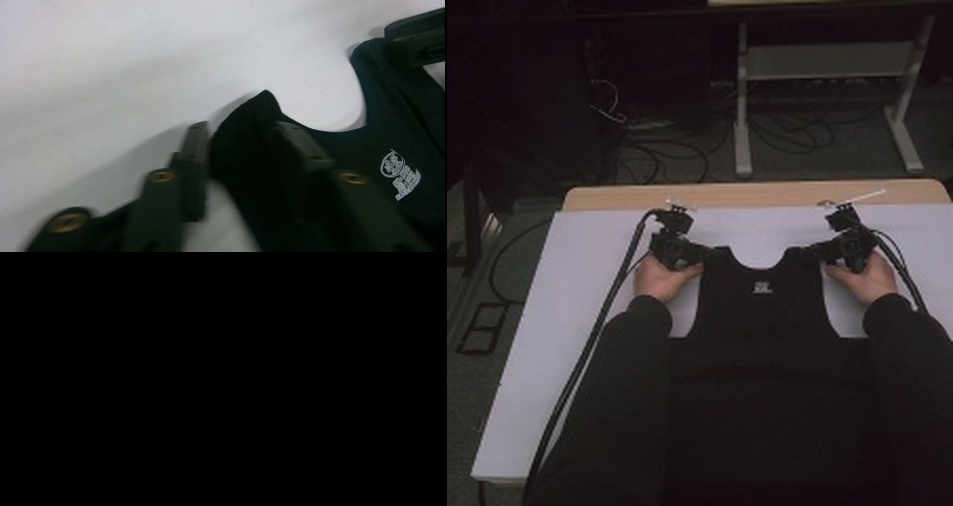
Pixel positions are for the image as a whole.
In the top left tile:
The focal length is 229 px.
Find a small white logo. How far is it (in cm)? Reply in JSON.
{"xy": [399, 175], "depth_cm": 14.0}
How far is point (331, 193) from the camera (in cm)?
6.4
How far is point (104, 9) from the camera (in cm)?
13.2
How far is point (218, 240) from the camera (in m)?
0.099
